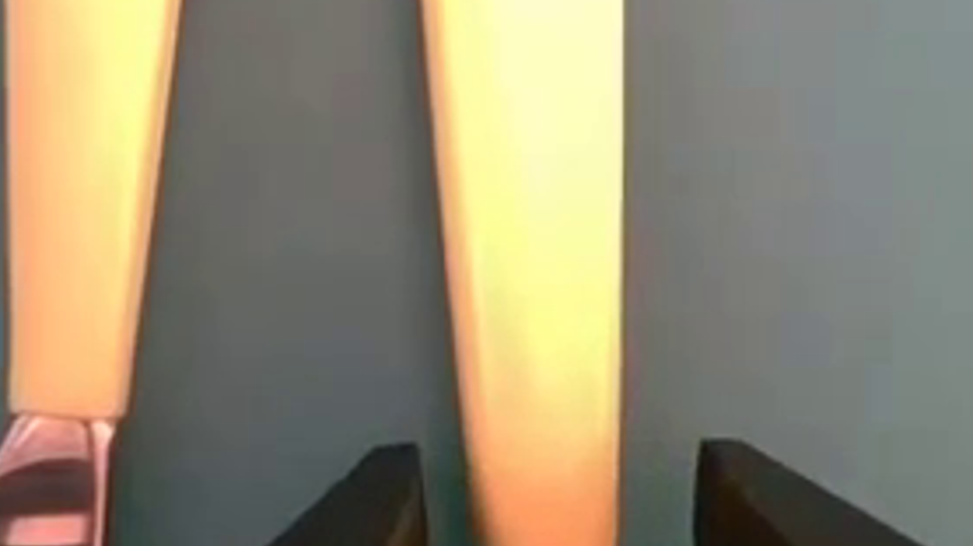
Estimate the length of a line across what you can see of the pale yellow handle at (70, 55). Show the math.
Real span: about 1.5 cm
Edge pixels: (8, 55), (173, 55)
Span in the image = 173 - 8 = 165 px
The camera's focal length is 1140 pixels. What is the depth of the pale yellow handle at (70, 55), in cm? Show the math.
Depth = focal length * real span / span in the image = 1140 * 1.5 / 165 = 10.4 cm
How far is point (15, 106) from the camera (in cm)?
10.4
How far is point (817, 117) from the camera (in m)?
0.122
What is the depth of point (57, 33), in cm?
10.2
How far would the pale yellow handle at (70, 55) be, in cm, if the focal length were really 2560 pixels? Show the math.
Depth = focal length * real span / span in the image = 2560 * 1.5 / 165 = 23.3 cm
